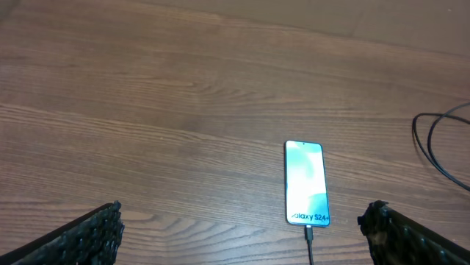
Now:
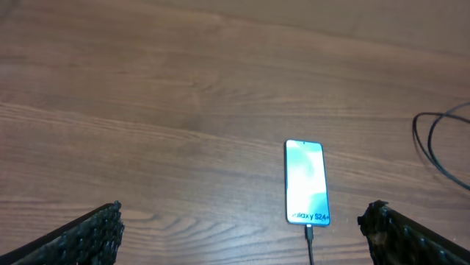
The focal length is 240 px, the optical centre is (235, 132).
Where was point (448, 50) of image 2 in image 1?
[448, 50]
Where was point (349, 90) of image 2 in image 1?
[349, 91]
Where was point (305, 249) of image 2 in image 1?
[305, 249]
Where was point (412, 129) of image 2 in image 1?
[412, 129]
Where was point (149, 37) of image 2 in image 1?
[149, 38]
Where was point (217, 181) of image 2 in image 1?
[216, 182]
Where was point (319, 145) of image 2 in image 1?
[318, 146]
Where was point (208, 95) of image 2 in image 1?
[208, 95]
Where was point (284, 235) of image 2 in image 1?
[284, 236]
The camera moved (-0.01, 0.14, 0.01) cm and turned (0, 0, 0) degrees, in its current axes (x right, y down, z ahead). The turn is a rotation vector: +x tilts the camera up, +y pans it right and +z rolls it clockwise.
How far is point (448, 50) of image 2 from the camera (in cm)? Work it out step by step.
In image 1: (448, 50)
Lens distortion: small
Corrected for the turn = (448, 50) rotated by (0, 0, 0) degrees = (448, 50)
Shift in x = 448 - 448 = 0 px, too small to triangulate
Depth by eye: about 67.7 cm
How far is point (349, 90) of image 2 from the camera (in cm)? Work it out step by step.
In image 1: (349, 91)
Lens distortion: small
Corrected for the turn = (349, 91) rotated by (0, 0, 0) degrees = (349, 91)
Shift in y = 91 - 90 = 1 px, too small to triangulate
Depth by eye: about 56.7 cm
